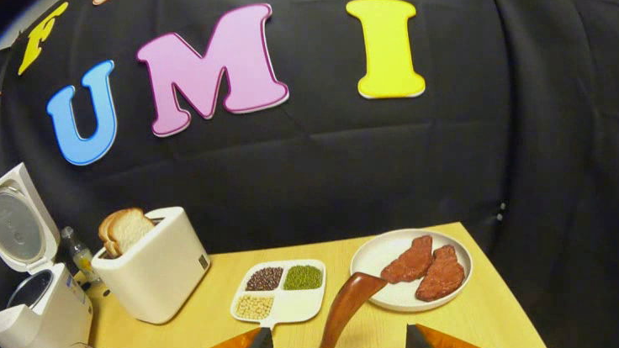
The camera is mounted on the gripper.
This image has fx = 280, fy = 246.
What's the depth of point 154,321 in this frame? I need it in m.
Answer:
0.36 meters.
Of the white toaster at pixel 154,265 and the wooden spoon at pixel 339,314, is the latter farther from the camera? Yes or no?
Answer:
No.
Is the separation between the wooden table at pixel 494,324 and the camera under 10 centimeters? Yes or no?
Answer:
No.
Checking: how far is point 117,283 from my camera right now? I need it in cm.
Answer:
33 centimeters.
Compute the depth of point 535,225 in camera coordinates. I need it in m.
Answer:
0.53 meters.
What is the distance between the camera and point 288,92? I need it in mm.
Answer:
588 millimeters.
